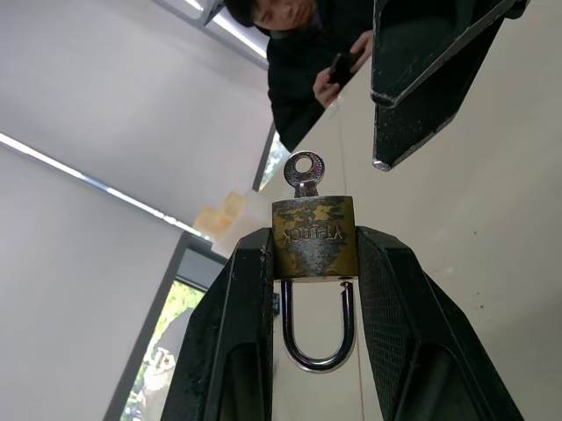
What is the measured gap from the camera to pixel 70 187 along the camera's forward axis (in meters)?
0.854

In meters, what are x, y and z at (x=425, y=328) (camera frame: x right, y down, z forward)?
(0.025, 0.020, 0.060)

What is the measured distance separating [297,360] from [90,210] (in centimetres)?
88.8

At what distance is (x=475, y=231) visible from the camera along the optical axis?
0.230 m

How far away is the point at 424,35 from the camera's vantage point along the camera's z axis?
0.263 ft

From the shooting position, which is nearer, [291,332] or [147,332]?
[291,332]

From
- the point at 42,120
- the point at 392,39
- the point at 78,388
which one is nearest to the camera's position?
the point at 392,39

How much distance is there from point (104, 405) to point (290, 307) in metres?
0.678

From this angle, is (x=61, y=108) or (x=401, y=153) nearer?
(x=401, y=153)

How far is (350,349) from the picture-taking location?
3.97 inches

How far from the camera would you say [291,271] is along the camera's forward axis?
0.095 meters

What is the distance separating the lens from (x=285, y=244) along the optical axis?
0.315 ft

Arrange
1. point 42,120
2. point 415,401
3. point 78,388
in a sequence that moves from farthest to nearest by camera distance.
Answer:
point 42,120, point 78,388, point 415,401

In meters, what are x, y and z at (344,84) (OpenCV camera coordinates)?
(0.139, -0.277, 0.750)

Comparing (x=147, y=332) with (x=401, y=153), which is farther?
(x=147, y=332)

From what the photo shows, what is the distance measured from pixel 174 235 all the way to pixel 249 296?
92.4 cm

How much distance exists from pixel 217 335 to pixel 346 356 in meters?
0.054

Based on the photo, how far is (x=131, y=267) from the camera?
2.702ft

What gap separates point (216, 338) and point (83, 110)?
1105mm

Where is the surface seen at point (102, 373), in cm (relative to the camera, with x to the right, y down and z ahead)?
(-33.5, 30.3, 64.7)

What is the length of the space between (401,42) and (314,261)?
58 millimetres

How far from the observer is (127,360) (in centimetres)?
68.4

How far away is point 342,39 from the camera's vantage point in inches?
35.39
